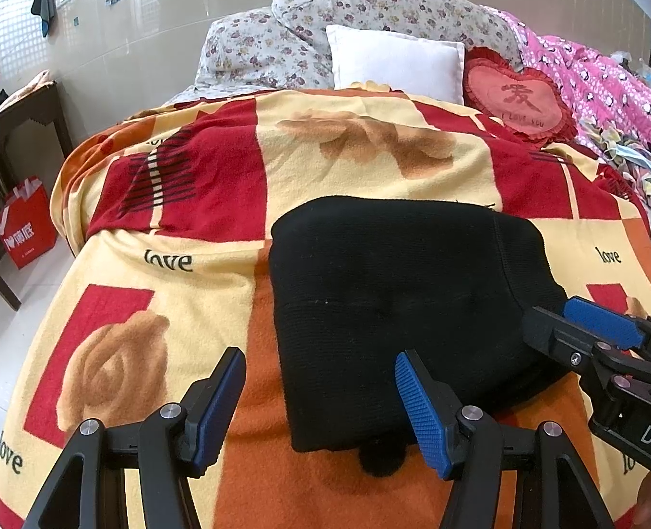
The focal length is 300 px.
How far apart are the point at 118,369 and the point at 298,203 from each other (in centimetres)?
21.5

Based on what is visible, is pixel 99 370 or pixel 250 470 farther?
pixel 99 370

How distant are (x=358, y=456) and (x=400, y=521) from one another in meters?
0.047

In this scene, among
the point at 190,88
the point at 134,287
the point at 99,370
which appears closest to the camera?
the point at 99,370

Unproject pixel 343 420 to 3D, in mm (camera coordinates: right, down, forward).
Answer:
(7, 63, 108)

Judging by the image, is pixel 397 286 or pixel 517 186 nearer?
pixel 397 286

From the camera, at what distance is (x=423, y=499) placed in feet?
0.380

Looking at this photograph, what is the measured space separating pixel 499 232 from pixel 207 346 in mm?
219

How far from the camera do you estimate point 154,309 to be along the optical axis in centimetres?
20.2

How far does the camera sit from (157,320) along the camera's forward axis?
19.5 cm

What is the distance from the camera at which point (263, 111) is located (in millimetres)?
362

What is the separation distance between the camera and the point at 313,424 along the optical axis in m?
0.110

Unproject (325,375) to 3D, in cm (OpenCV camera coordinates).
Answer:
(0.0, 4.8, 12.1)

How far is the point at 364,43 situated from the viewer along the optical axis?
0.636m

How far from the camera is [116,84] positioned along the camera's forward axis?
94.8 centimetres

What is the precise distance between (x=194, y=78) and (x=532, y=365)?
140.7cm

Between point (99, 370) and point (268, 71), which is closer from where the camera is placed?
point (99, 370)

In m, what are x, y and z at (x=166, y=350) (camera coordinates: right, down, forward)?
(-0.111, 0.059, 0.178)

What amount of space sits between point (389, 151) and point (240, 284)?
7.72 inches

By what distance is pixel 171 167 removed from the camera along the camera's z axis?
28.6 cm

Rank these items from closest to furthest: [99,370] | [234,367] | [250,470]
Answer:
[234,367]
[250,470]
[99,370]

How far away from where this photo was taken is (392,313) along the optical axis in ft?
0.491

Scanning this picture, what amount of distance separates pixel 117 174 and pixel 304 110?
0.864 ft
